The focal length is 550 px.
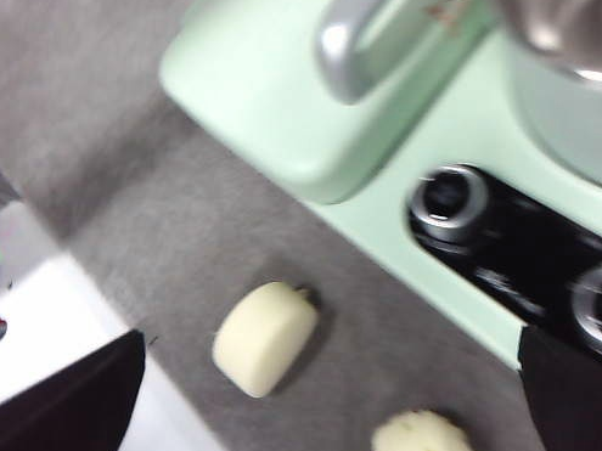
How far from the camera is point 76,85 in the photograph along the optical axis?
539 mm

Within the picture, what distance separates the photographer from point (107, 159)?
1.577 ft

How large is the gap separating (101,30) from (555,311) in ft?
1.65

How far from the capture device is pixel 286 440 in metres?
0.32

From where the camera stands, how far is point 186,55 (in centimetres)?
35.3

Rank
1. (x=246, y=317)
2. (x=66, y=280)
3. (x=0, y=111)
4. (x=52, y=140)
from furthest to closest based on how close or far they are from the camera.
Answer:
(x=0, y=111)
(x=52, y=140)
(x=66, y=280)
(x=246, y=317)

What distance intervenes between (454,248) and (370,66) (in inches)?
3.87

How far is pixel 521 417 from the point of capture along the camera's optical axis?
275 millimetres

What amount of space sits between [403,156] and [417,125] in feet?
0.06

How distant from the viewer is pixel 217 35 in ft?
1.13

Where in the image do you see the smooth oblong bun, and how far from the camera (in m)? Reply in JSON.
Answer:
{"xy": [263, 338], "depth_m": 0.308}

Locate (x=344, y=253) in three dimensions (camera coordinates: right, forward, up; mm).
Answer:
(28, 351, -18)

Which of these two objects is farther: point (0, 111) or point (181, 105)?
point (0, 111)

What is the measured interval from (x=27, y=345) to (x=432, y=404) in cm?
31.9

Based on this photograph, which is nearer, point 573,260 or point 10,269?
point 573,260

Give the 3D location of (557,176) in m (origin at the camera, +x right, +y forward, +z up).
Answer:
(0.121, 0.253, 0.023)

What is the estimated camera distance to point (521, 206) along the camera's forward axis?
253 mm

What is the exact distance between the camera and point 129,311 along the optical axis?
41.0 centimetres
